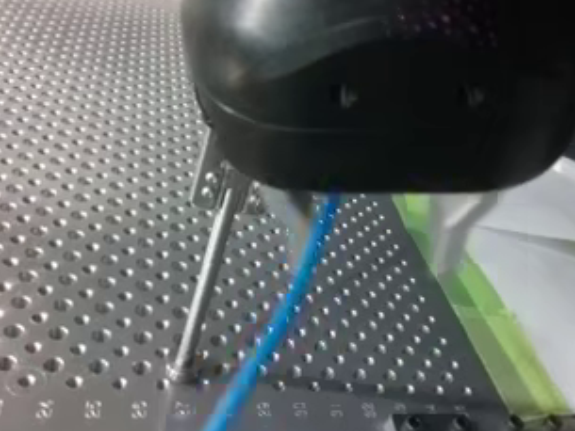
Looking at pixel (97, 251) and pixel (119, 375), what sits nearer the lens is pixel (119, 375).
Looking at the upright post at (210, 275) and pixel (315, 396), what sits nearer the lens is the upright post at (210, 275).
Looking at pixel (355, 209) and pixel (351, 260), what sits nearer the lens is pixel (351, 260).
